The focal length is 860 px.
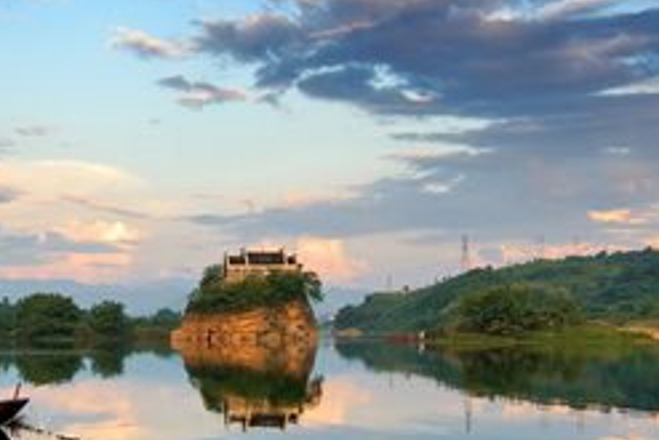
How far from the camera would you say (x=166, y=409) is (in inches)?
1847

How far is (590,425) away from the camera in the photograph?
129 feet

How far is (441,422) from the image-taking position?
41378mm

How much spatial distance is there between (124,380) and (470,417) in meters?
36.7

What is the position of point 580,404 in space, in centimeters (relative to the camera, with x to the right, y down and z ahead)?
(1321, 1012, 4860)

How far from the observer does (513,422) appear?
40280 millimetres

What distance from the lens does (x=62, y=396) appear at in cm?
5490

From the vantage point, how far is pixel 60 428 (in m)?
38.1

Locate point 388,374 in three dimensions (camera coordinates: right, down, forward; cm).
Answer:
(503, 1444, 7996)

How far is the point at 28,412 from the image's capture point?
43511 millimetres

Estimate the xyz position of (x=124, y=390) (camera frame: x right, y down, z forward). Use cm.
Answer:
(-1489, 1244, 5975)

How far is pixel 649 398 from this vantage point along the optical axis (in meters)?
51.4

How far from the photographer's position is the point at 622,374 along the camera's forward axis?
7135 cm
